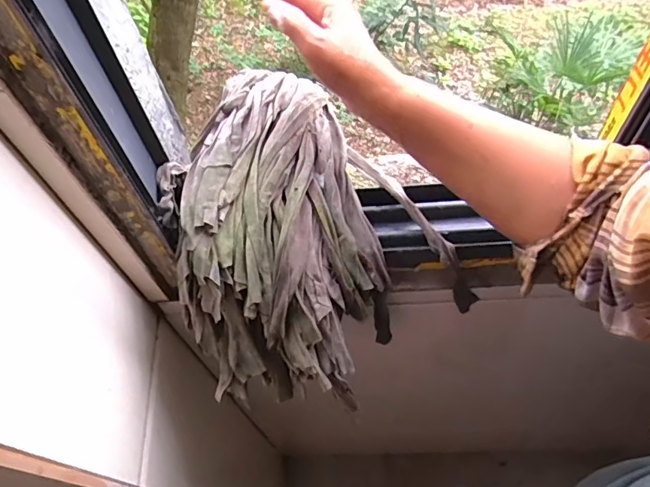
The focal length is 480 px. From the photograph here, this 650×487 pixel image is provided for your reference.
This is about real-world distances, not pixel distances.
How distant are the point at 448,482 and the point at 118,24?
1.163 m

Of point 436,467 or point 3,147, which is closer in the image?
point 3,147

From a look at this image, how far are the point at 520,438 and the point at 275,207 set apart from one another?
100.4cm

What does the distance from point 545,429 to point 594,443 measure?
104mm

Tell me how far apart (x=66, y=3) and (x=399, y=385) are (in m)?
1.055

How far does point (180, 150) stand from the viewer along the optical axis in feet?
1.788

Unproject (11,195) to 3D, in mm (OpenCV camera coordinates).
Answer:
(-207, -32, 315)

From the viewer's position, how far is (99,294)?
0.402m

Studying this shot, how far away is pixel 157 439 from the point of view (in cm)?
102.8

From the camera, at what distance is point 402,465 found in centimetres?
116.5

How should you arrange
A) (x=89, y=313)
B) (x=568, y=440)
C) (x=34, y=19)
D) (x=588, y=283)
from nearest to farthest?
(x=34, y=19), (x=588, y=283), (x=89, y=313), (x=568, y=440)

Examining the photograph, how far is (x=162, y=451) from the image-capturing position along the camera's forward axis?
1.026 meters

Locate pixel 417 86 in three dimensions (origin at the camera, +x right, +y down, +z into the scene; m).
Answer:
(0.075, -0.127, 0.386)

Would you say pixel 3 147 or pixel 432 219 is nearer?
pixel 3 147

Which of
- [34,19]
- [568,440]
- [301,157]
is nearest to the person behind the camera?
[34,19]

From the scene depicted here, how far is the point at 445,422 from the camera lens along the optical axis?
1.162 metres

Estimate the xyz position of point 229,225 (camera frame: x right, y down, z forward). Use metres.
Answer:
(-0.084, -0.015, 0.415)

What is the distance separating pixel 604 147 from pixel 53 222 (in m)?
0.409

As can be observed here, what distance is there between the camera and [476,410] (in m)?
1.152

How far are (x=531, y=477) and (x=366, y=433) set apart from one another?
0.393 meters

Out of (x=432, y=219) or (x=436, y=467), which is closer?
(x=432, y=219)

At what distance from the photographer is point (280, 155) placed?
17.13 inches

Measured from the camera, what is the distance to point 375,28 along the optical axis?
178.6cm
